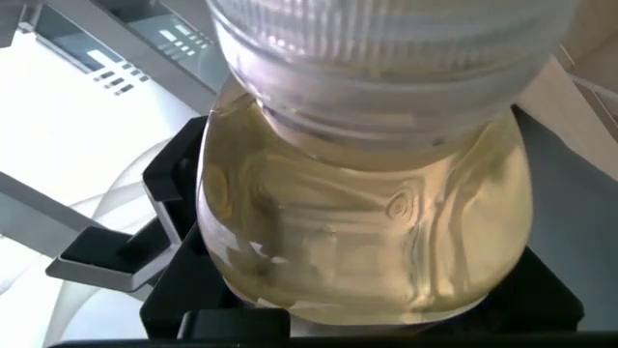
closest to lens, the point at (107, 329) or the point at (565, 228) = The point at (107, 329)
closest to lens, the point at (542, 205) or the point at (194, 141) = The point at (194, 141)
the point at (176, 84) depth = 4.3 feet
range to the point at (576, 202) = 4.2 feet
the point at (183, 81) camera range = 4.3 feet
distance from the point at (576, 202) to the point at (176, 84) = 5.7 feet
